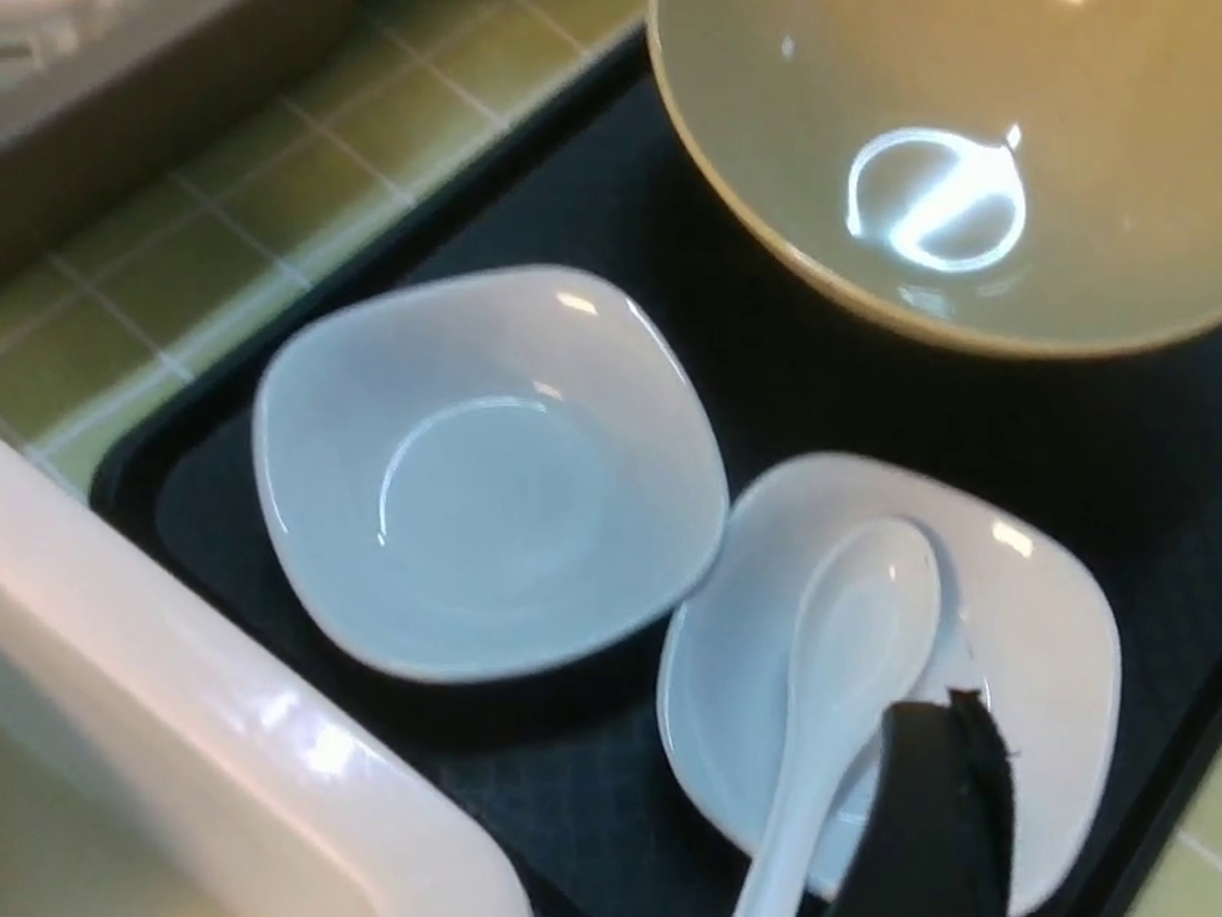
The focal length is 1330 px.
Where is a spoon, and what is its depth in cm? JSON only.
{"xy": [871, 597], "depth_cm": 39.4}
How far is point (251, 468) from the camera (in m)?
0.401
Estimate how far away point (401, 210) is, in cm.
46.0
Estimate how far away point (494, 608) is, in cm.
38.3
